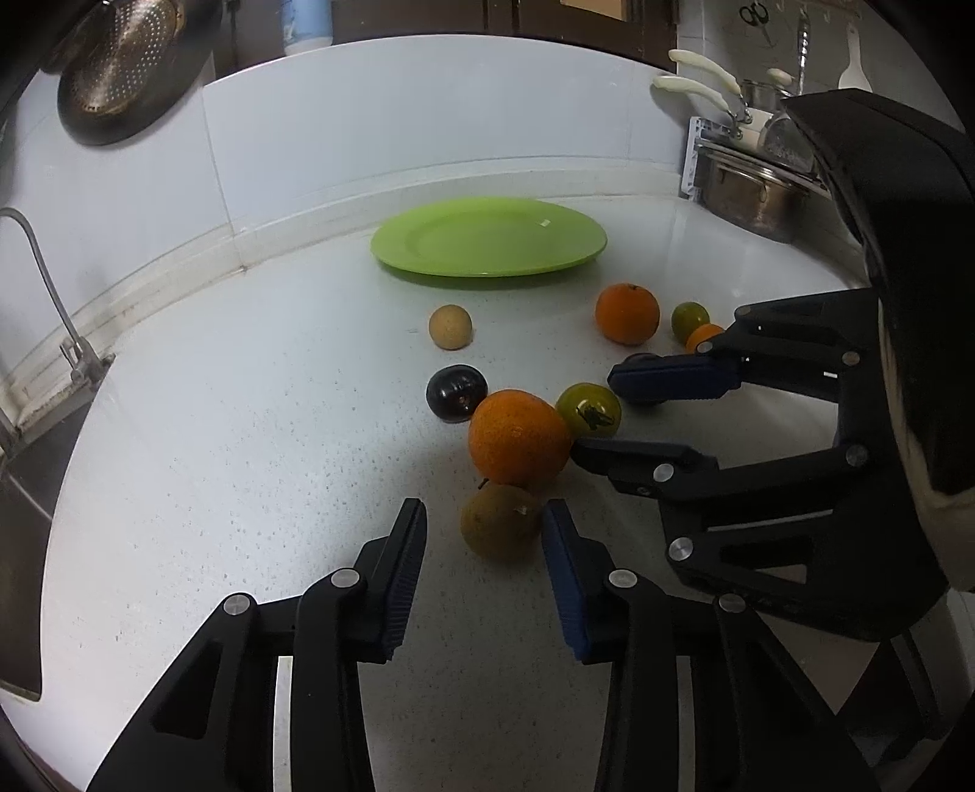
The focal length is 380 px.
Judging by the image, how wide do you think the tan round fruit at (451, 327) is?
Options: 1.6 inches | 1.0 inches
1.0 inches
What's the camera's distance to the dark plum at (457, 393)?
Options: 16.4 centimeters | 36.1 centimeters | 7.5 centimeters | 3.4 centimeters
16.4 centimeters
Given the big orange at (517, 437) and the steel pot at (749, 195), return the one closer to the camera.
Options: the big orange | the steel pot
the big orange
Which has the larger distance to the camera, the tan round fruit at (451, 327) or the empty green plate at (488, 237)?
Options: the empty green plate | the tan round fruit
the empty green plate
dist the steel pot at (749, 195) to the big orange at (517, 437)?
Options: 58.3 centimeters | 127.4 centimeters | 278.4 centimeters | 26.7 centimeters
58.3 centimeters
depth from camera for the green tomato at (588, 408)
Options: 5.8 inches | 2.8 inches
5.8 inches
